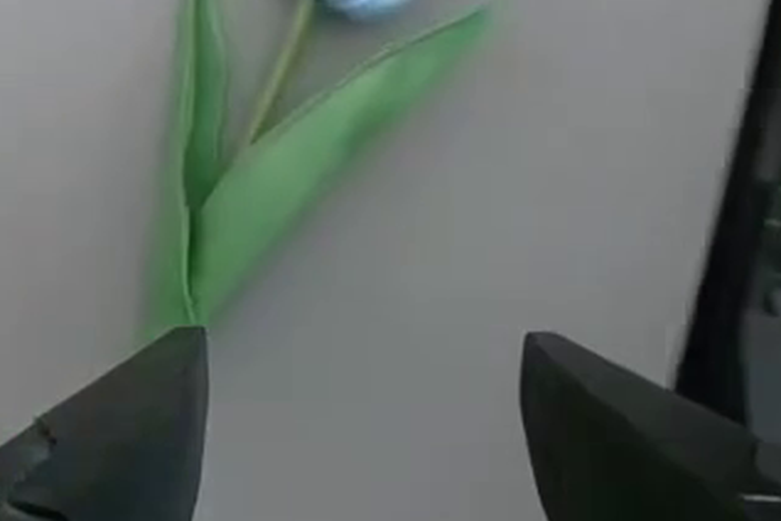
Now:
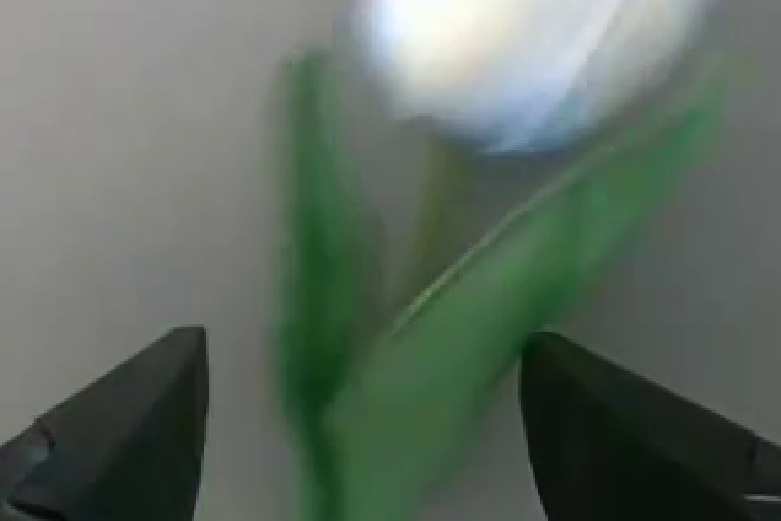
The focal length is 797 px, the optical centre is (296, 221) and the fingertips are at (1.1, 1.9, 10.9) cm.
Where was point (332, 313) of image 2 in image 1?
[206, 125]
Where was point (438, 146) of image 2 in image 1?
out of view
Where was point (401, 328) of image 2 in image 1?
[269, 139]
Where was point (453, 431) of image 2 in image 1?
[288, 217]
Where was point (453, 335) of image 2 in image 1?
[308, 147]
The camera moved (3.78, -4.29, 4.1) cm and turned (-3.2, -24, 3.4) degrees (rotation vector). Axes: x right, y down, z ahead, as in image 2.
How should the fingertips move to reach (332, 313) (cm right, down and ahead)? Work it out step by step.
Match in image 1: (206, 125)
Lens distortion: small
Without the rotation = (206, 125) rotated by (3.2, 24, -3.4) degrees = (541, 69)
Parallax in y = 69 − 313 = -244 px
Pixels from centre = 69 − 221 = -152 px
Depth = (focal length × move down − pixels from centre × move ahead) / parallax = (797 × (-4.29) − (-152) × 4.1) / (-244) = (-3419.13 − (-623.2)) / (-244) = -2795.93 / (-244) = 11.5 cm
Right of the camera = (x − centre x) × depth / focal length = (332 − 296) × 11.5 / 797 = 0.5 cm
Down from the camera = (y − centre y) × depth / focal length = (313 − 221) × 11.5 / 797 = 1.3 cm
Offset = (right, down, depth) − fingertips = (0.5, 1.3, 11.5) − (1.1, 1.9, 10.9) = (-0.6, -0.6, 0.6) cm
Would the fingertips close on that exact spot? maybe
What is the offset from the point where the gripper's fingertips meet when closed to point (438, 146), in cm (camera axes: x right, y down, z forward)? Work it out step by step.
Match in image 1: out of view, so can't triangulate
Depth by eye ≈ 10.6 cm
Right of the camera = (x − centre x) × depth / focal length = (438 − 296) × 10.6 / 797 = 1.9 cm
Down from the camera = (y − centre y) × depth / focal length = (146 − 221) × 10.6 / 797 = -1.0 cm
Offset = (right, down, depth) − fingertips = (1.9, -1.0, 10.6) − (1.1, 1.9, 10.9) = (0.8, -2.9, -0.3) cm
Would the fingertips close on that exact spot? no
